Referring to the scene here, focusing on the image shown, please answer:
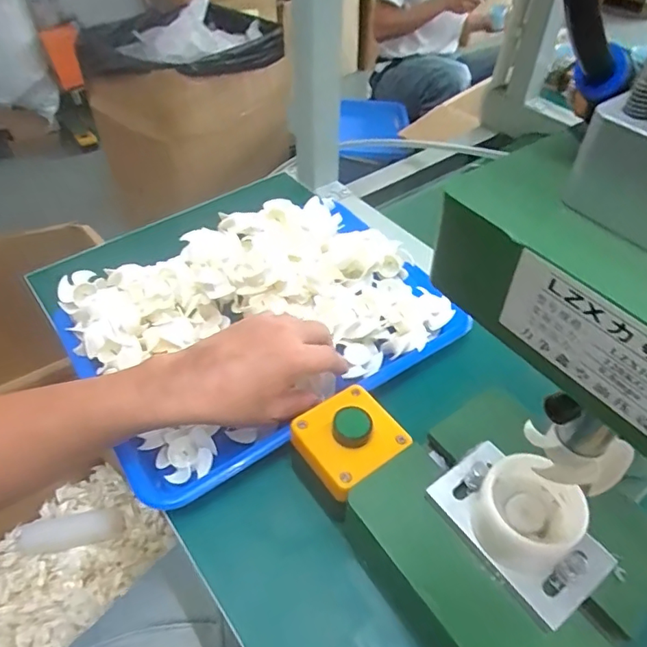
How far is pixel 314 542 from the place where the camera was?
15.04 inches

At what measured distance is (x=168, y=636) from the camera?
18.76 inches

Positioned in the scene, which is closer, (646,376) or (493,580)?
(646,376)

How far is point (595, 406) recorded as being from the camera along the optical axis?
0.478 feet

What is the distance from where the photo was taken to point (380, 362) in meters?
0.469

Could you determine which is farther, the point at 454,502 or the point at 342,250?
the point at 342,250

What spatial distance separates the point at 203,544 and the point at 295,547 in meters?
0.069

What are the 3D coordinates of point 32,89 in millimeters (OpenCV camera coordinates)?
(-1228, -988, 2167)

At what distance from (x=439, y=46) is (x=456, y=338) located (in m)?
1.763

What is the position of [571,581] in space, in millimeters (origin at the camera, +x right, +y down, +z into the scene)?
(142, 148, 294)

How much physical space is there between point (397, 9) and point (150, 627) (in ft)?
6.302

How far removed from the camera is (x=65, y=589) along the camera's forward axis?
34.23 inches

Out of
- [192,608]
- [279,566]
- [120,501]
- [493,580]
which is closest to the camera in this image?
[493,580]

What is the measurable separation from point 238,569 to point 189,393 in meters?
0.137

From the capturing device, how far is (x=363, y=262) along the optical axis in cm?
52.7

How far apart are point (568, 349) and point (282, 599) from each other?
0.299m

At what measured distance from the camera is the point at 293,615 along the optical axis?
0.351 meters

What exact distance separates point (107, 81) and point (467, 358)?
141.7 cm

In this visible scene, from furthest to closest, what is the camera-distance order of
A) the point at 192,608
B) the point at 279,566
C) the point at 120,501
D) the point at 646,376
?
the point at 120,501, the point at 192,608, the point at 279,566, the point at 646,376

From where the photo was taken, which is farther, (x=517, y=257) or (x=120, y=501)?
(x=120, y=501)

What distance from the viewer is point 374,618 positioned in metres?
0.343

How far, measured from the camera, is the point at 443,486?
33.3 centimetres

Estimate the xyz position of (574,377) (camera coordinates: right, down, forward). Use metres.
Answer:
(0.072, 0.016, 0.147)
